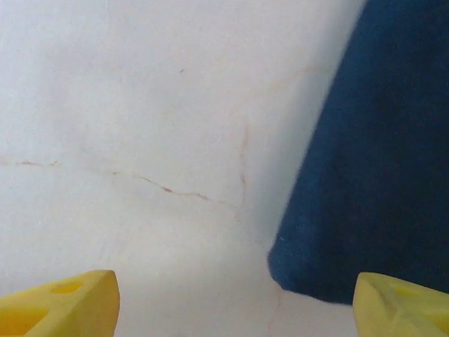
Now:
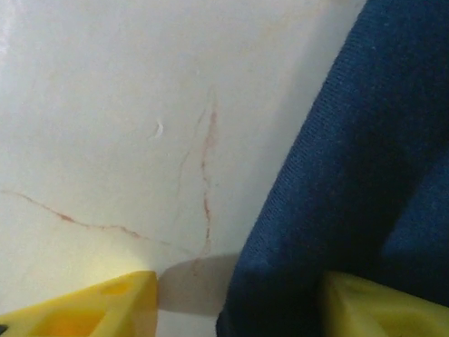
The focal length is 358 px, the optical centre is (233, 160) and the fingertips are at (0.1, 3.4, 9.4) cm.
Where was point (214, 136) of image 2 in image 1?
[247, 141]
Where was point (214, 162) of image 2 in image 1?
[248, 154]
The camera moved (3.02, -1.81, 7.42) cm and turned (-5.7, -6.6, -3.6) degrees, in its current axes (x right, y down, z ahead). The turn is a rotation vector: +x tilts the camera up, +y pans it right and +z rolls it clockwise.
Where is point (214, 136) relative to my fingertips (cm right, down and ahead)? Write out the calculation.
Match in image 1: (247, 141)
Lens distortion: small
With the camera's turn undone = (247, 141) rotated by (5.7, 6.6, 3.6) degrees = (291, 107)
Parallax in x = 291 - 214 = 77 px
Pixels from centre = 291 - 233 = 58 px
Depth = (focal length × move right - pixels from centre × move ahead) / parallax = (358 × 3.02 - 58 × 7.42) / 77 = (1081.16 - 430.36) / 77 = 650.8 / 77 = 8.5 cm
Right of the camera = (x - centre x) × depth / focal length = (214 - 233) × 8.5 / 358 = -0.5 cm
Down from the camera = (y - centre y) × depth / focal length = (136 - 160) × 8.5 / 358 = -0.6 cm
From the fingertips = (right, down, depth) - fingertips = (-0.5, -0.6, 8.5) - (0.1, 3.4, 9.4) = (-0.6, -4.0, -0.9) cm
Would closing now pinch that exact spot? no
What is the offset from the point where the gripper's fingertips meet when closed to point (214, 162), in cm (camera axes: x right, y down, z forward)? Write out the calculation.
Match in image 1: (248, 154)
Lens distortion: small
With the camera's turn undone = (248, 154) rotated by (5.7, 6.6, 3.6) degrees = (291, 120)
Parallax in x = 291 - 214 = 77 px
Pixels from centre = 291 - 233 = 58 px
Depth = (focal length × move right - pixels from centre × move ahead) / parallax = (358 × 3.02 - 58 × 7.42) / 77 = (1081.16 - 430.36) / 77 = 650.8 / 77 = 8.5 cm
Right of the camera = (x - centre x) × depth / focal length = (214 - 233) × 8.5 / 358 = -0.5 cm
Down from the camera = (y - centre y) × depth / focal length = (162 - 160) × 8.5 / 358 = 0.0 cm
From the fingertips = (right, down, depth) - fingertips = (-0.5, 0.0, 8.5) - (0.1, 3.4, 9.4) = (-0.6, -3.4, -0.9) cm
Would closing now pinch that exact spot? no
